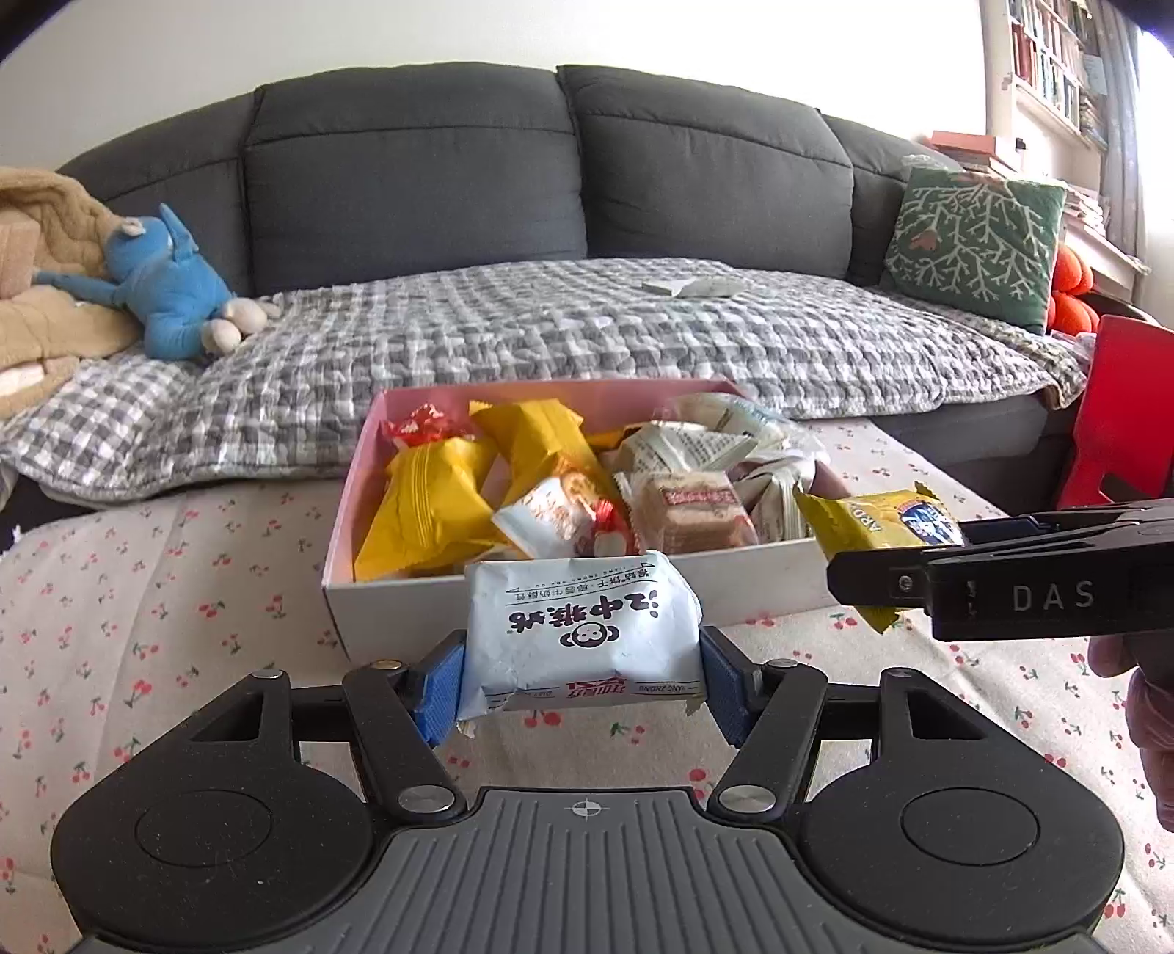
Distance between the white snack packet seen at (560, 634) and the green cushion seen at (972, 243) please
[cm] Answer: 114.5 cm
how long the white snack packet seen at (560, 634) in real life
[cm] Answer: 5.9 cm
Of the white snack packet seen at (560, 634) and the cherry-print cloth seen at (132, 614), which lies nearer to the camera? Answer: the white snack packet
